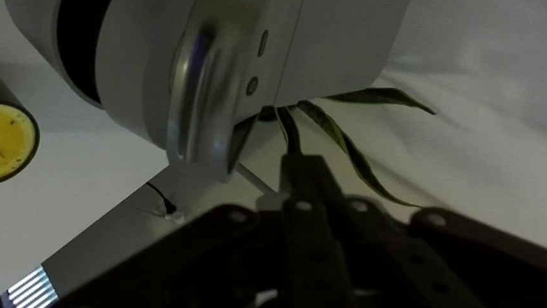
closer: the spot at pixel 375,214 or the spot at pixel 51,268 - The spot at pixel 375,214
the spot at pixel 155,41 camera distance - 19 centimeters
the spot at pixel 187,38 distance from lens - 19 centimeters
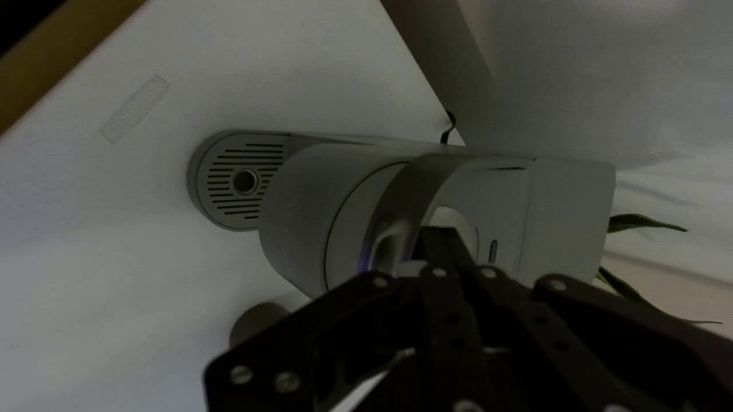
closer: the spot at pixel 54,76 or the spot at pixel 180,99 - The spot at pixel 54,76
the spot at pixel 286,304 camera distance - 55 centimeters
the spot at pixel 547,44 distance from lens - 70 centimeters
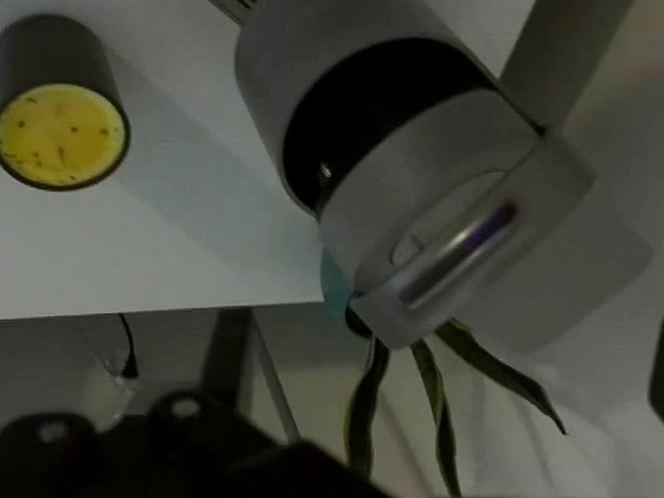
closer: the spot at pixel 486,99 or the spot at pixel 492,469 - The spot at pixel 486,99
the spot at pixel 16,462 camera distance - 10 centimeters
the spot at pixel 560,302 distance from lens - 47 centimeters
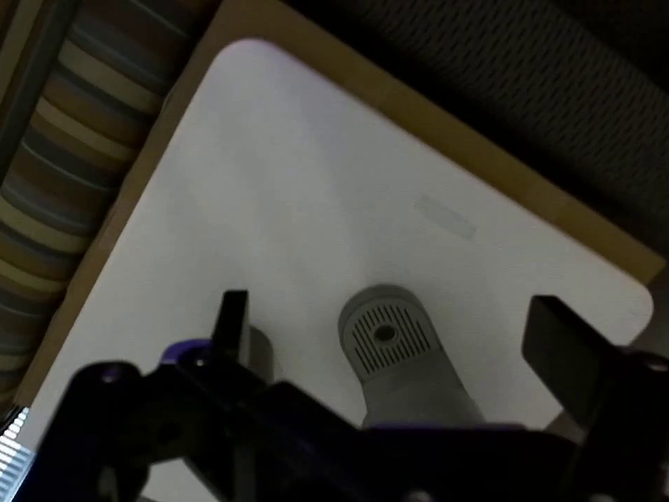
the spot at pixel 526,388 camera distance - 70 centimeters
the spot at pixel 459,80 distance from lens - 57 centimeters
